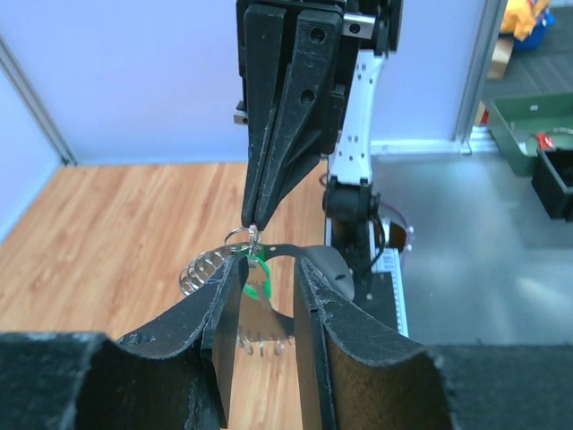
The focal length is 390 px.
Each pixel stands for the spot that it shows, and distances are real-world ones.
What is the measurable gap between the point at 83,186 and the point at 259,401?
686 mm

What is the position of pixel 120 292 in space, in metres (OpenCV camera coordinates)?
(-0.306, 0.142, 0.694)

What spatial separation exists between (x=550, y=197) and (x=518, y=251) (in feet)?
0.411

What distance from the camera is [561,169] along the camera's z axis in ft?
2.484

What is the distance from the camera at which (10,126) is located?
0.871m

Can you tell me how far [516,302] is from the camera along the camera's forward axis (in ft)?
1.997

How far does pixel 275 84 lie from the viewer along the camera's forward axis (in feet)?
0.721

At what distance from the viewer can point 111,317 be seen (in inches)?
25.94

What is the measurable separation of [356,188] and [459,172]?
13.17 inches

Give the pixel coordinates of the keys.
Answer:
(257, 279)

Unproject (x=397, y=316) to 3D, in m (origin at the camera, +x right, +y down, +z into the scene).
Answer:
(0.171, 0.158, 0.608)

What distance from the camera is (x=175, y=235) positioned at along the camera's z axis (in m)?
0.781

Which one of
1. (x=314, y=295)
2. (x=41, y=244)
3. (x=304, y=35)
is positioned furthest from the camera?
(x=41, y=244)

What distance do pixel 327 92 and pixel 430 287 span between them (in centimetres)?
49.8

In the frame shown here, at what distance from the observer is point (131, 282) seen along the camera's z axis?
70.8cm

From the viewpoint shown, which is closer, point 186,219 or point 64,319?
point 64,319

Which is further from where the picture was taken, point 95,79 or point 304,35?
point 95,79

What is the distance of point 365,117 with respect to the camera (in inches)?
22.99
